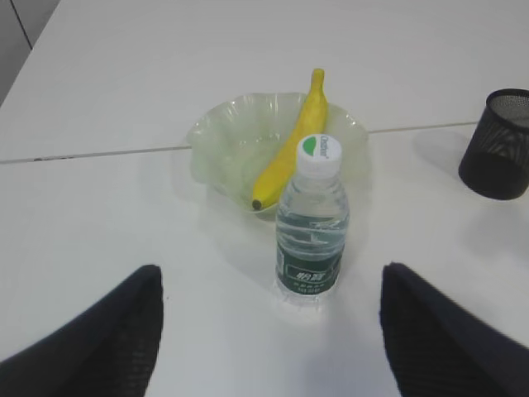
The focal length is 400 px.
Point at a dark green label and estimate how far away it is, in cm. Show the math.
Location: (307, 277)
Endpoints: (276, 267), (338, 272)
Apparent size = sqrt((338 - 276)^2 + (272 - 267)^2) = 62 px
Actual size: about 5.5 cm
Distance from the camera = focal length * actual size / apparent size = 400 * 5.5 / 62 = 35.5 cm
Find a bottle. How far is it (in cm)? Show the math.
Location: (312, 211)
Endpoints: (278, 209), (348, 221)
Apparent size = sqrt((348 - 278)^2 + (221 - 209)^2) = 71 px
Actual size: about 5.6 cm
Distance from the camera = focal length * actual size / apparent size = 400 * 5.6 / 71 = 31.5 cm
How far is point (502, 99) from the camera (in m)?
0.474
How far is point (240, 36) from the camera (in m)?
0.796
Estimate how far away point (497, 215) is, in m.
0.471
